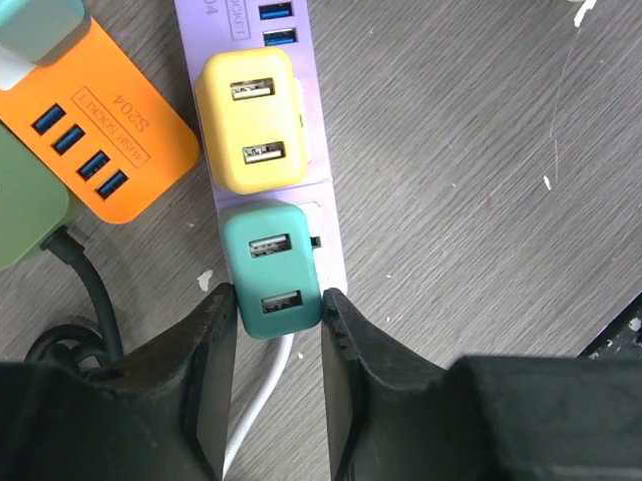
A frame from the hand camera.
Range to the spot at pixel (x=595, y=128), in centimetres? 24.0 cm
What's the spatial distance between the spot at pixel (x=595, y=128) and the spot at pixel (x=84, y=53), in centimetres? 24.6 cm
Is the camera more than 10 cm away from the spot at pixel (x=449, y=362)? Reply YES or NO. YES
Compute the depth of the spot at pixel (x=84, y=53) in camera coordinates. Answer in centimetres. 14.5 cm
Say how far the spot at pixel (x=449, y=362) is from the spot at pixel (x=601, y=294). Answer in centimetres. 9.9 cm
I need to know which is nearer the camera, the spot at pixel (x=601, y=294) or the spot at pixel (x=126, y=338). The spot at pixel (x=126, y=338)
